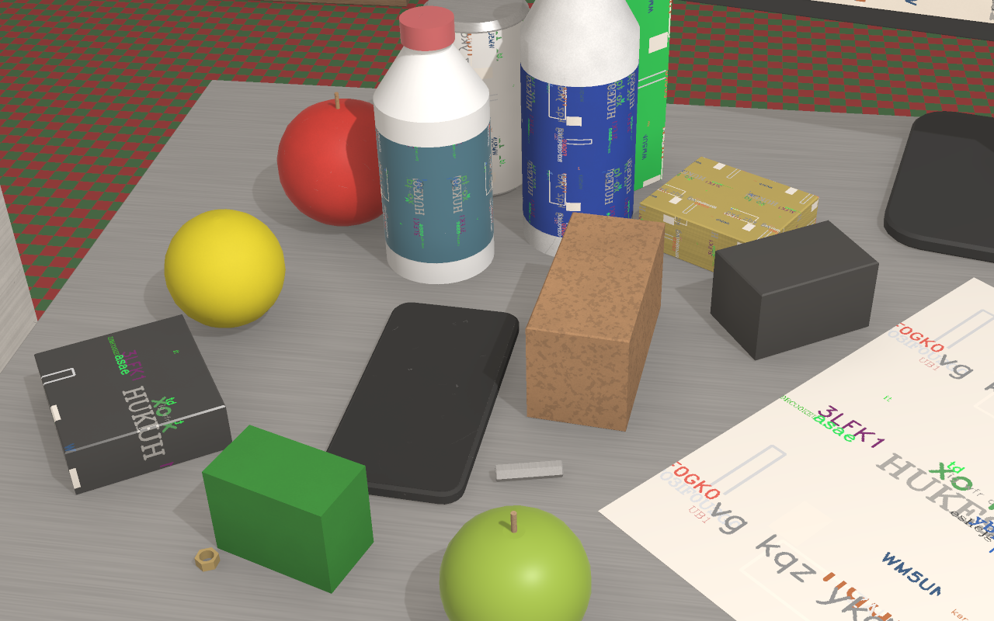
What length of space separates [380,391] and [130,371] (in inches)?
5.04

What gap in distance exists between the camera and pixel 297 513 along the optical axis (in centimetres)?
59.7

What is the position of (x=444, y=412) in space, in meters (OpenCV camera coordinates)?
(-0.027, 0.052, 0.706)

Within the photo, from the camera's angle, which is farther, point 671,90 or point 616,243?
point 671,90

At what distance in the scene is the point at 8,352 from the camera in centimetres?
118.0

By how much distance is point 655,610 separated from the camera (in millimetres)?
606

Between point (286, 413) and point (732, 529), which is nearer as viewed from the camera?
point (732, 529)

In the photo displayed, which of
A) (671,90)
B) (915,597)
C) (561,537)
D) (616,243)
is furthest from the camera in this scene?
(671,90)

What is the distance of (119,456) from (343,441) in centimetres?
10.9

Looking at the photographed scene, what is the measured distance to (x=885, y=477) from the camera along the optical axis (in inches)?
26.40

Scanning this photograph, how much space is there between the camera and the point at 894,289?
79.8cm

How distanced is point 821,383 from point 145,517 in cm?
35.3

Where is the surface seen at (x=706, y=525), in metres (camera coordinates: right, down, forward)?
(0.098, 0.101, 0.647)

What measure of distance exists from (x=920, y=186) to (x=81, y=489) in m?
0.536

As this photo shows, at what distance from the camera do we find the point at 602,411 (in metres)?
0.698

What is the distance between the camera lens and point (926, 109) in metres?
2.931

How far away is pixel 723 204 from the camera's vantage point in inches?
32.32
